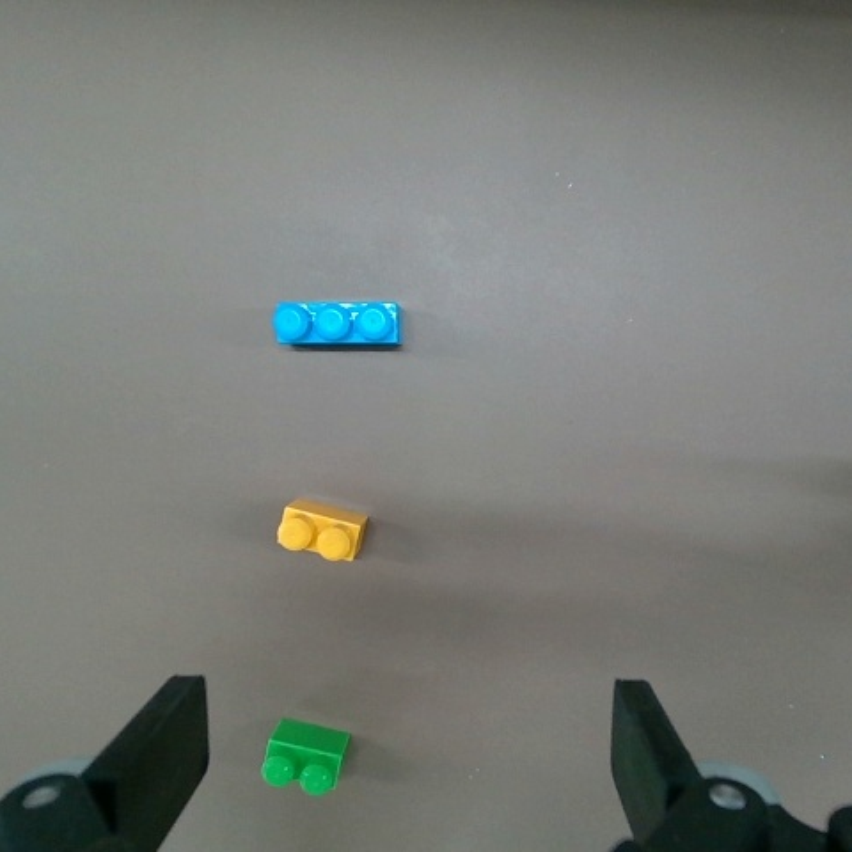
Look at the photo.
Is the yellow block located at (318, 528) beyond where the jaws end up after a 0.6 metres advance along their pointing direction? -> No
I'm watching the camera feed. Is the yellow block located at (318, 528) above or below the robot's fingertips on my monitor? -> In the photo, the yellow block located at (318, 528) is above the robot's fingertips.
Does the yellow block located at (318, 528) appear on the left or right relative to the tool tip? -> Pretty sure it's left.
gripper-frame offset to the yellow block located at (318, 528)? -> Go 0.099 metres to the left, 0.045 metres down and 0.376 metres forward.
